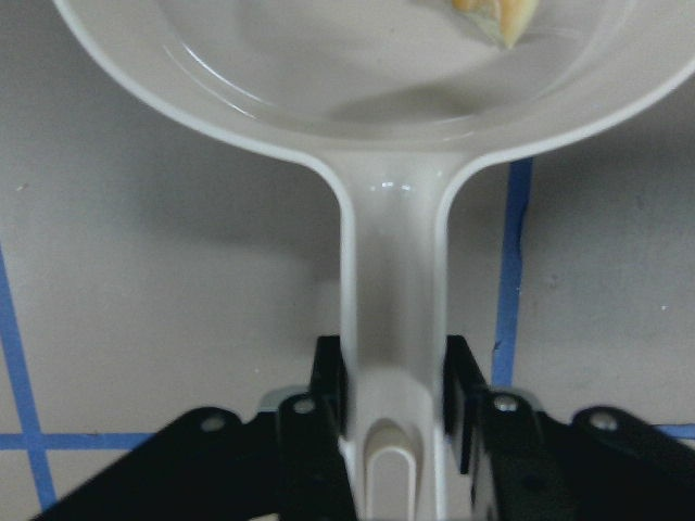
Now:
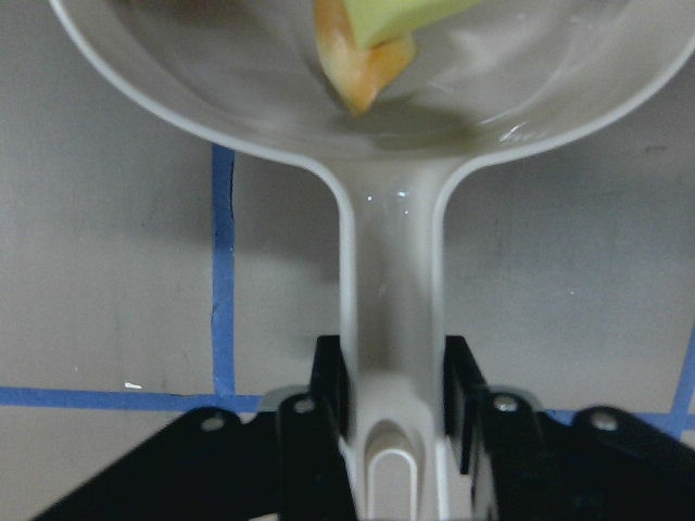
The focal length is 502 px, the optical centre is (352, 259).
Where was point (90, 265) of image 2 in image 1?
hidden
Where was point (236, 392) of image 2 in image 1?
hidden
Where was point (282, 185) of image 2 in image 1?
[579, 221]
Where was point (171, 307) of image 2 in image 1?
hidden
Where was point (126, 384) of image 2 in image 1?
hidden
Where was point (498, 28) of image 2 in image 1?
out of view
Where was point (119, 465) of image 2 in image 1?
on the gripper
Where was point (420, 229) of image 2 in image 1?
moved
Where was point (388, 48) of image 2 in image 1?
out of view
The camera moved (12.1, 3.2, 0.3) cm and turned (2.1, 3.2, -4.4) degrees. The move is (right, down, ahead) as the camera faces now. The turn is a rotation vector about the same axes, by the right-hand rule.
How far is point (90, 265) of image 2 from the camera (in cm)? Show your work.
In image 1: hidden, so can't triangulate
Depth ≈ 22.7 cm
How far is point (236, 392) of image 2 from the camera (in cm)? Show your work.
In image 1: hidden, so can't triangulate
Depth ≈ 24.1 cm
